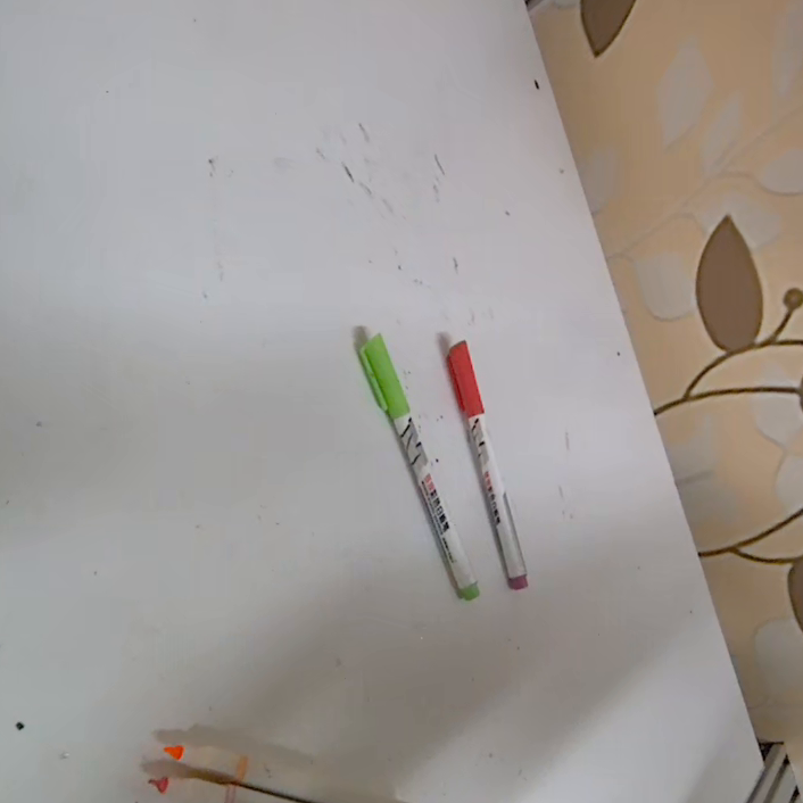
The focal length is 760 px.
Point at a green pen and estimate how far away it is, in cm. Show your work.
Position in the image: (377, 361)
Opposite edges: (367, 339), (471, 598)
Size in the image = √((471 - 367)² + (598 - 339)²) = 279 px
True size ≈ 14.0 cm
Distance = focal length × true size / size in the image = 760 × 14.0 / 279 = 38.1 cm
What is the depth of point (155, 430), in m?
0.298
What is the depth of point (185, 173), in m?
0.341
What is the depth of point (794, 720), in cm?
72.9
